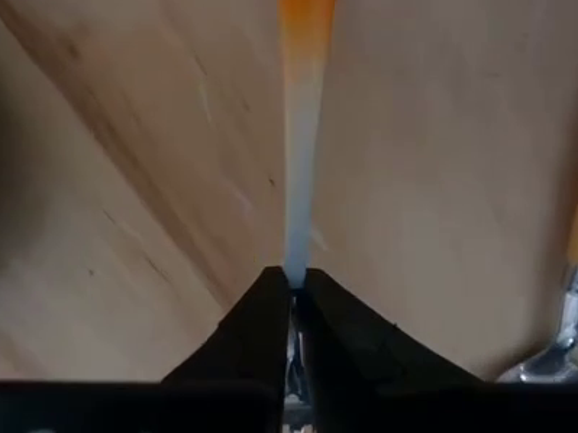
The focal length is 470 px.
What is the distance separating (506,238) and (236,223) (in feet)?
0.237

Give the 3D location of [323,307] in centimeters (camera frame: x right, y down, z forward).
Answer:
(0.6, 1.6, 8.5)

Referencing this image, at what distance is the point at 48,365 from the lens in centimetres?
14.8

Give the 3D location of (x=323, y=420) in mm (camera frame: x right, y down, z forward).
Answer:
(6, 37, 86)

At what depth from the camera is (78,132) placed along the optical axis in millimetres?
115

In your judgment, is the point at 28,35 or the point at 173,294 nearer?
the point at 28,35

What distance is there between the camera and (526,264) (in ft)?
0.434

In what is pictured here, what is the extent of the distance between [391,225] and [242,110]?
0.049 m

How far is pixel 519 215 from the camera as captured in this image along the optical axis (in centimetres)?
12.6

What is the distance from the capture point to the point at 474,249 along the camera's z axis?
13.0 cm

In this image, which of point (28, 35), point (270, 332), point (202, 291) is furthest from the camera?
point (202, 291)

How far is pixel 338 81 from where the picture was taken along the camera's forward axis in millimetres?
111

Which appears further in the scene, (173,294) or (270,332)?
(173,294)

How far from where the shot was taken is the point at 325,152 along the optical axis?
0.118m

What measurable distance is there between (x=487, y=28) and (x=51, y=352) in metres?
0.153

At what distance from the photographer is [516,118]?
115 mm

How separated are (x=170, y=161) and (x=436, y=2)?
72mm
